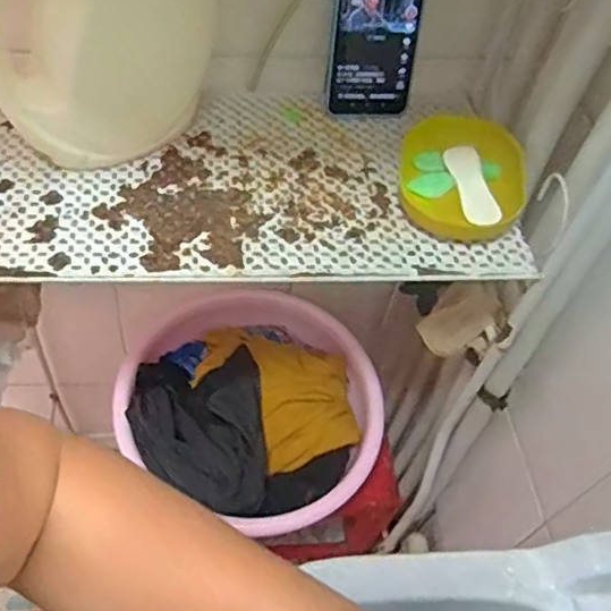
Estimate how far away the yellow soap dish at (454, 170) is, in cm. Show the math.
Edges: (462, 114), (462, 242)
Real size: about 11.6 cm
Size in pixels = 242 - 114 = 128 px
Focal length: about 670 px
Depth = focal length * real size / size in pixels = 670 * 11.6 / 128 = 60.7 cm
